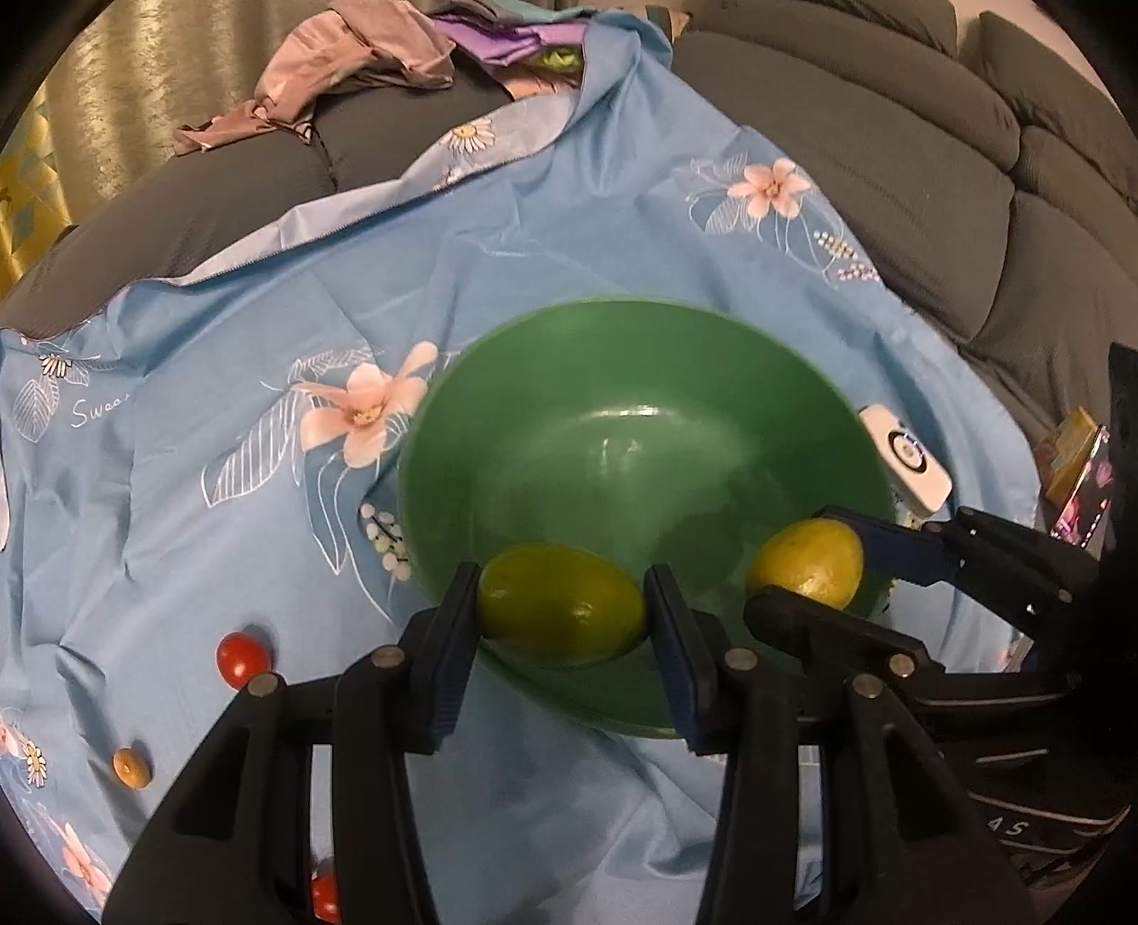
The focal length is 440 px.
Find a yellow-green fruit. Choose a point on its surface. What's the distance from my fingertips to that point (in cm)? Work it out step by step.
Where the fingertips would meet: pixel (569, 578), depth ≈ 13.1 cm
Yellow-green fruit: pixel (551, 605), depth ≈ 9.7 cm
Ahead = object depth - fingertip depth = 9.7 - 13.1 = -3.4 cm
Right of the fingertips ≈ -0.4 cm
Down from the fingertips ≈ -0.3 cm
Total distance = √(ahead² + right² + down²) = √((-3.4)² + (-0.4)² + (-0.3)²) = 3.4 cm
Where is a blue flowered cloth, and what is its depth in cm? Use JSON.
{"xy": [203, 445], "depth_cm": 23.7}
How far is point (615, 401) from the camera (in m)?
0.254
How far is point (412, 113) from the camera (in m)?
0.389
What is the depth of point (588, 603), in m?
0.098
